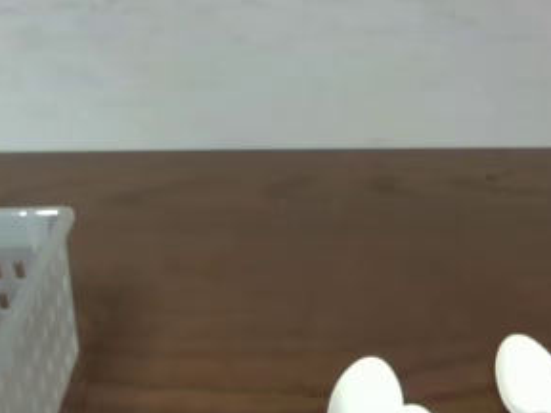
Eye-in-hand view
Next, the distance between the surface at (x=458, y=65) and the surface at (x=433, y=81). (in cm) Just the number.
2.6
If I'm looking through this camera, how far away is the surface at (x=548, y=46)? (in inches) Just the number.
22.8
